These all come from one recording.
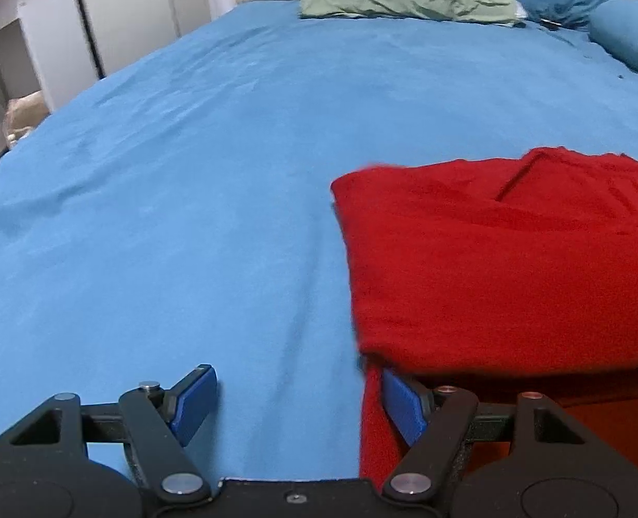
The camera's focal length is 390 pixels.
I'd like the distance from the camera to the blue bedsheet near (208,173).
About 0.281 meters.
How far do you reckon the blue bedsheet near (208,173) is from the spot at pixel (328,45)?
About 0.454 meters.
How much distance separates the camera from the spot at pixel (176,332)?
About 0.173 meters.
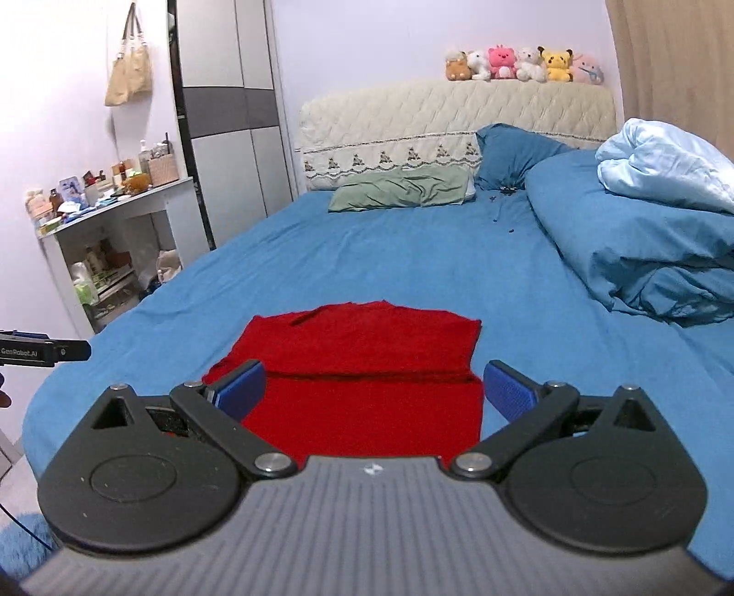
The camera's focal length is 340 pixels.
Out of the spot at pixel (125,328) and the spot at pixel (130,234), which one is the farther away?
The spot at pixel (130,234).
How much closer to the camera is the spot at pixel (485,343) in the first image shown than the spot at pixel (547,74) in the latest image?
1.219 meters.
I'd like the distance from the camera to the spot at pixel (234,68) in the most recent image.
About 1.463 meters.
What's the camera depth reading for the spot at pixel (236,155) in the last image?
About 1.572 meters.
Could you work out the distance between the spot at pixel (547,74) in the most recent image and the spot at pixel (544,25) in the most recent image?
About 0.318 meters.
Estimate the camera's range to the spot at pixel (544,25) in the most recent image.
About 1.247 meters.
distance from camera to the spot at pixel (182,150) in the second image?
About 1.201 meters.
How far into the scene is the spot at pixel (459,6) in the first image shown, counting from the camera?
About 0.833 meters.
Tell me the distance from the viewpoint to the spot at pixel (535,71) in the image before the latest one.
About 0.502 meters.
